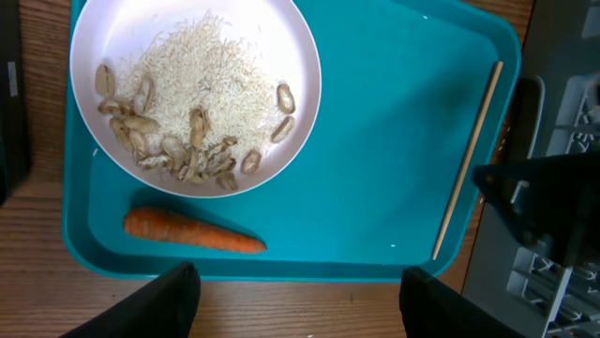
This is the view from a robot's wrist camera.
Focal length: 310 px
Compare the depth of the spot at (527, 89) and the spot at (122, 60); which is closer to the camera?
The spot at (122, 60) is nearer.
How far does the spot at (355, 196) lie from the point of view of this shot?
Its depth is about 32.8 cm.
If you stretched a string from the spot at (578, 243) straight to the spot at (437, 65), how long would it be?
approx 20.0 cm
Find the distance between the spot at (314, 314) and the camera.
35.7 cm or so.
